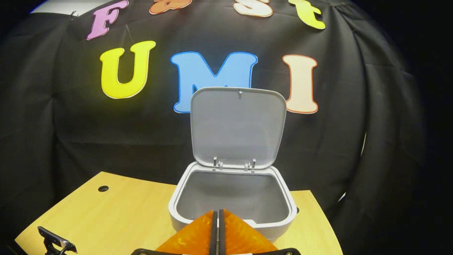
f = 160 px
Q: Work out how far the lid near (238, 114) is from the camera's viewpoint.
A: Depth: 30.1cm.
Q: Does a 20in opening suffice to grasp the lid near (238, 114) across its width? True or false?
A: True
